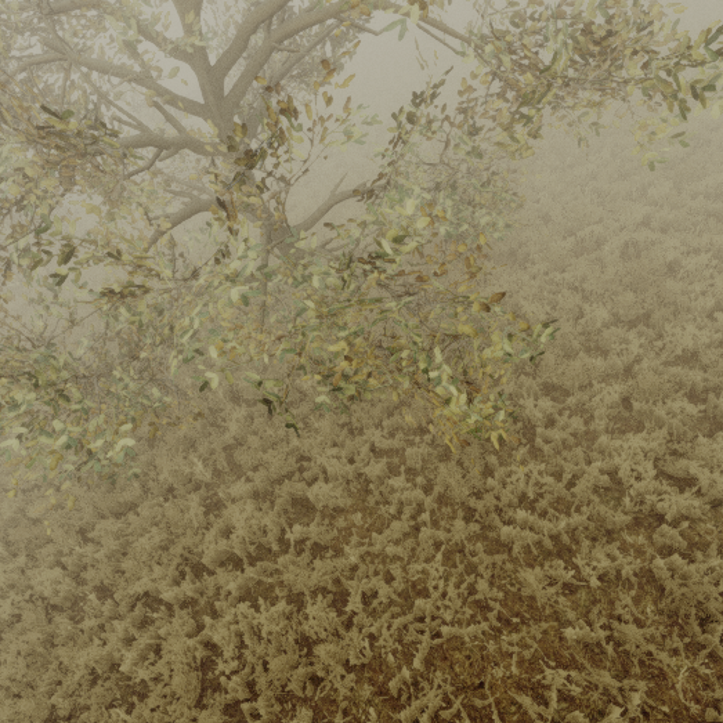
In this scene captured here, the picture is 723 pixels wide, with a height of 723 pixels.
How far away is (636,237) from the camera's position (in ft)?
30.2

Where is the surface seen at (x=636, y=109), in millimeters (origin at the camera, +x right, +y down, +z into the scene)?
(8306, -7632, 13167)

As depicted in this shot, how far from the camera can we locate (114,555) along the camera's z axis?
772cm

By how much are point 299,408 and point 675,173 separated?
10.2 meters

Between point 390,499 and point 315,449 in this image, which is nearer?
point 390,499

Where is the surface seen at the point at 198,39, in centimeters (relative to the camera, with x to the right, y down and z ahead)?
(-207, -409, 538)

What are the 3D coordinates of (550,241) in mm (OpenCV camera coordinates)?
(4239, -2720, 9872)

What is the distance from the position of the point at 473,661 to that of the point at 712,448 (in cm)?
422

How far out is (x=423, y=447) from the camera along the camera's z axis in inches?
293

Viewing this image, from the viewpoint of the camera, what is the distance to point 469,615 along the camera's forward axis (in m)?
5.64

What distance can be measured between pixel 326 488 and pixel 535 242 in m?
7.06

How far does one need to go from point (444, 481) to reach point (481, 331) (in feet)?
7.67

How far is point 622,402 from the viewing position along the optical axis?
23.8 feet

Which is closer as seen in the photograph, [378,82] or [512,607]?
[512,607]

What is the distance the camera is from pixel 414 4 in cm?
379

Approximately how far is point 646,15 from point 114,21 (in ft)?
20.3

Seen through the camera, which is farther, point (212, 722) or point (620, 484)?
point (620, 484)

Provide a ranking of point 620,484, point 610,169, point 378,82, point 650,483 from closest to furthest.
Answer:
point 650,483
point 620,484
point 610,169
point 378,82

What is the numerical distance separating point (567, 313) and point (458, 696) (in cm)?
637

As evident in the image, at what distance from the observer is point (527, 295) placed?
9.48 m

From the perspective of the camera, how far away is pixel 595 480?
21.1 ft

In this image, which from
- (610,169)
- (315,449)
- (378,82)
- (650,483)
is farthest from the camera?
(378,82)

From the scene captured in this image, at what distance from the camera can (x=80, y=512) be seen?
8.62 meters
